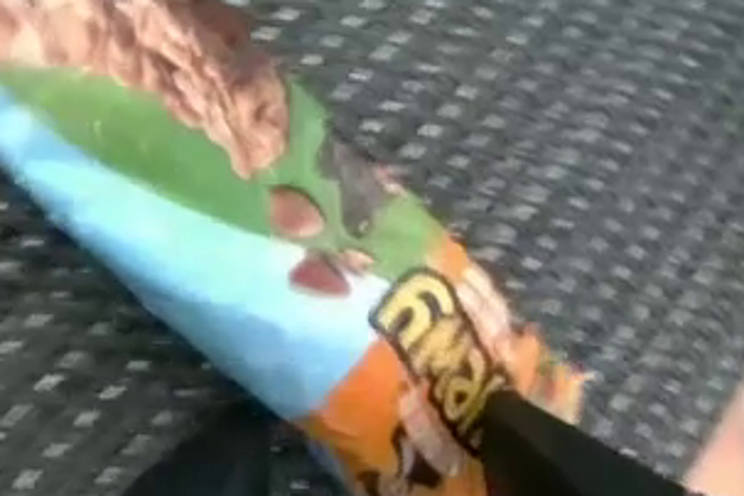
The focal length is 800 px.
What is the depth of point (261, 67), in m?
0.096
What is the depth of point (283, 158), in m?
0.094
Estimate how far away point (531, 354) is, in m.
0.108
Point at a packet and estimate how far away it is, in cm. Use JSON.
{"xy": [96, 67], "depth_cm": 8.7}
